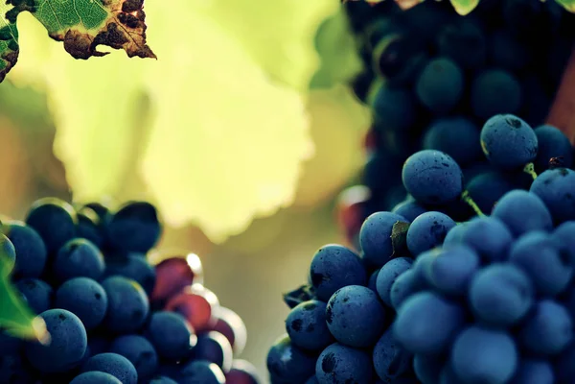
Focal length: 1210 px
Input: please estimate depth for the small green leaf located at (400,239)
(A) 0.261 meters
(B) 0.700 meters
(C) 0.427 meters
Output: (A) 0.261 meters
Input: depth of the individual grape located at (427,325)
(A) 0.145 meters
(B) 0.224 meters
Output: (B) 0.224 meters
Input: So which is further, the surface at (59,0) or the surface at (108,180)?
(A) the surface at (59,0)
(B) the surface at (108,180)
Output: (B) the surface at (108,180)
Input: Give the depth of the red grape located at (352,210) relative to the camera.
(A) 0.217 meters
(B) 0.576 meters
(C) 0.134 meters
(D) 0.354 meters
Output: (D) 0.354 meters
Input: What's the camera depth reading for the green grape leaf located at (335,53)?
(A) 0.390 meters
(B) 0.179 meters
Output: (A) 0.390 meters
Input: From the camera, how far is the surface at (131,216)?
(A) 0.303 meters
(B) 0.574 meters
Output: (A) 0.303 meters
Input: How far does the surface at (441,117) lie from the point of view of this shot?
(A) 0.562 meters
(B) 0.315 meters
Output: (B) 0.315 meters
